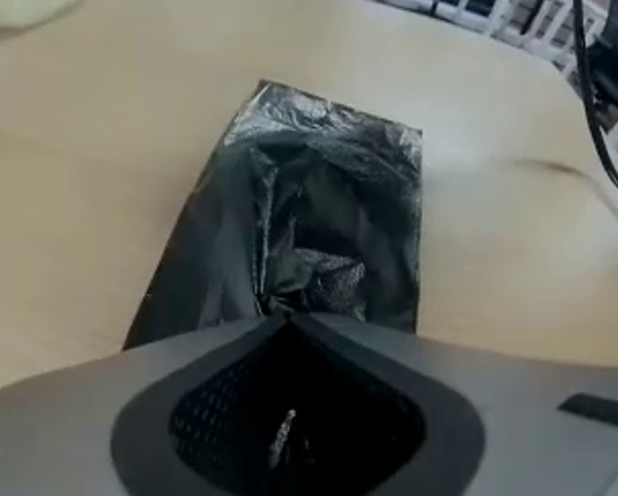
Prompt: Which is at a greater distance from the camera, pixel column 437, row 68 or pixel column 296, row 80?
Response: The farther one is pixel column 437, row 68.

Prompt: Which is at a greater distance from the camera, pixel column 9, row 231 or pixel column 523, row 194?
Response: The farther one is pixel column 523, row 194.

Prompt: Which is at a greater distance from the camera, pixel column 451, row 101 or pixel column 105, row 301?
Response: The farther one is pixel column 451, row 101.

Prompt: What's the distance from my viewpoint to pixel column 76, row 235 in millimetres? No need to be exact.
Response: Its depth is about 120 mm.

